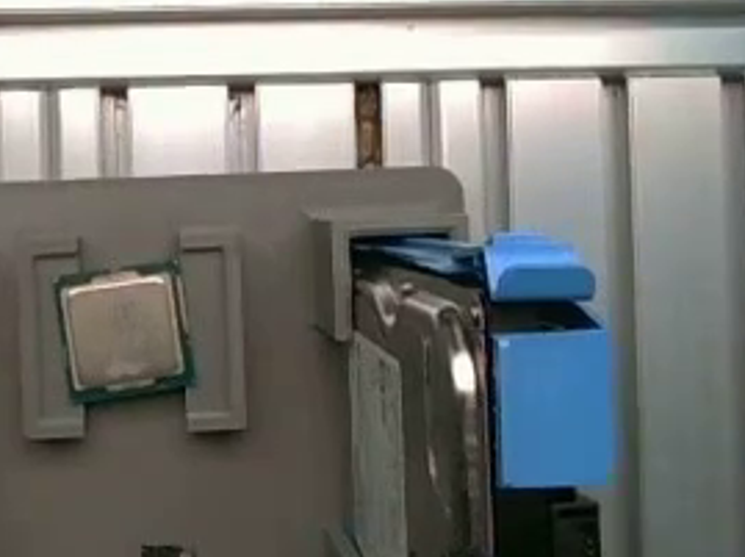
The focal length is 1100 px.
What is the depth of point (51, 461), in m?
0.33
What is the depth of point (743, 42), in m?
0.35
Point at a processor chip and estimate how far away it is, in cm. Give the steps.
Pixel: (126, 336)
Opposite edges: (65, 341), (186, 324)
Apparent size = √((186 - 65)² + (341 - 324)²) = 122 px
True size ≈ 3.5 cm
Distance = focal length · true size / apparent size = 1100 · 3.5 / 122 = 31.6 cm
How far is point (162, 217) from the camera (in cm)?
33.2
